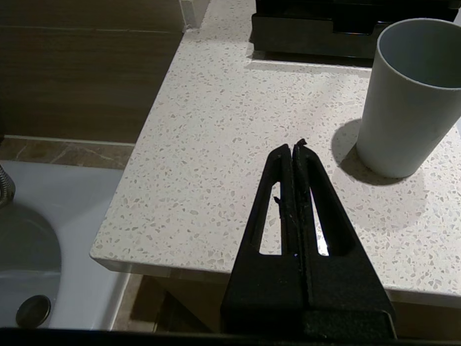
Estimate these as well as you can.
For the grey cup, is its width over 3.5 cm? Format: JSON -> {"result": true}
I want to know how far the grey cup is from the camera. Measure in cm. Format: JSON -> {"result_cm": 21.4}
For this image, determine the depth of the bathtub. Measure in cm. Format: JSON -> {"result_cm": 57.0}
